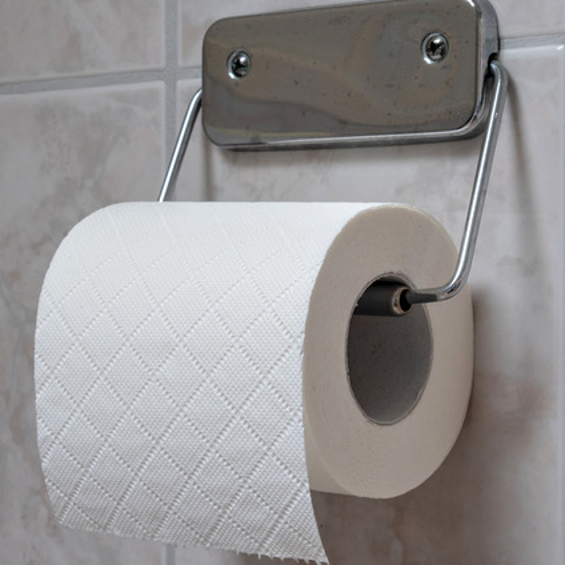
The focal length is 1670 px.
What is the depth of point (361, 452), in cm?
52.2
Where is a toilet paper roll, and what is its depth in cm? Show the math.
Location: (243, 367)
Opposite edges: (39, 403), (471, 327)
Size in pixels = √((471 − 39)² + (403 − 327)²) = 439 px
Actual size ≈ 13.8 cm
Depth = focal length × actual size / size in pixels = 1670 × 13.8 / 439 = 52.5 cm
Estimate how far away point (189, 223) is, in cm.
54.3
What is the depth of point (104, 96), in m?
0.661
